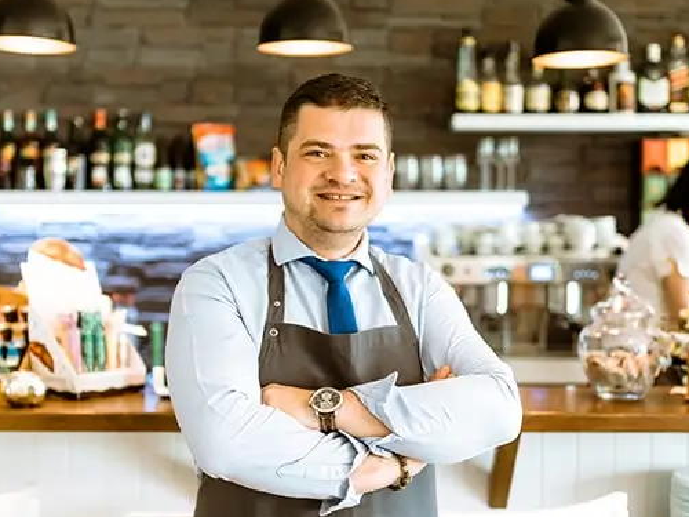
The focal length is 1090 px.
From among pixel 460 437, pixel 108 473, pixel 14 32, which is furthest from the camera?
pixel 14 32

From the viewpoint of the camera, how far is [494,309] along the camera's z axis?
5.11 metres

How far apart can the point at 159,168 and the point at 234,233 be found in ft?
1.63

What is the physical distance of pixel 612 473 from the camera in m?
2.69

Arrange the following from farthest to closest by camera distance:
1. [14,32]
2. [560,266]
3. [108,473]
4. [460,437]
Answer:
[560,266], [14,32], [108,473], [460,437]

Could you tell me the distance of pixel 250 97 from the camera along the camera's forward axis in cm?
532

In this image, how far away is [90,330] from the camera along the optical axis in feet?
8.51

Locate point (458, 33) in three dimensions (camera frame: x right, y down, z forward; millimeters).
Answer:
(546, -1087, 5403)

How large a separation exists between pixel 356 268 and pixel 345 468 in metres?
0.38

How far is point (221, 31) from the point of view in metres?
5.31

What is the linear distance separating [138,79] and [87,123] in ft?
1.08

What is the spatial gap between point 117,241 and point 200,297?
3.67 meters

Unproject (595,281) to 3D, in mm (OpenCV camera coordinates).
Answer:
(1154, 111, 5118)

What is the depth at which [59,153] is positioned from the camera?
16.5ft

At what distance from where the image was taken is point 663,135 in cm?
540

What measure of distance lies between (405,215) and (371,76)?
70 centimetres

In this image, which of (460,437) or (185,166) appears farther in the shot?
(185,166)

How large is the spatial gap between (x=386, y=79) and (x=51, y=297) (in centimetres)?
309

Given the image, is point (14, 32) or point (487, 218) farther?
point (487, 218)

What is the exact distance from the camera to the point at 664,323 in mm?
2961

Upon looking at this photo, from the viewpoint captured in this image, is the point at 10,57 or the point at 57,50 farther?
the point at 10,57

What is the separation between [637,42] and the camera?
5401mm

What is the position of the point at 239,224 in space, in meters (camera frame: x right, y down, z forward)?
(-0.52, -0.17, 5.34)
